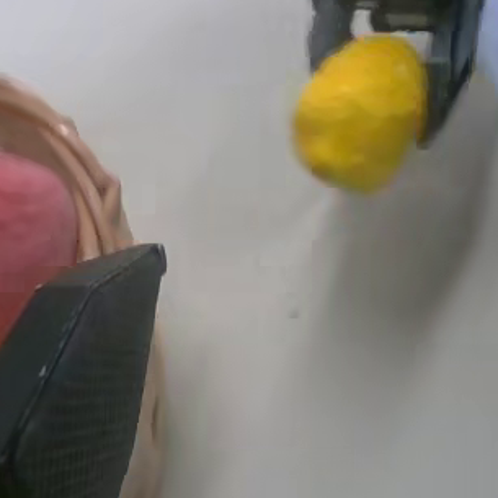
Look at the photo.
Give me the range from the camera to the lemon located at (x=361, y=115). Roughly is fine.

About 21 cm.

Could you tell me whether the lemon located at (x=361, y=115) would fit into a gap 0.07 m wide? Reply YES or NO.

YES.

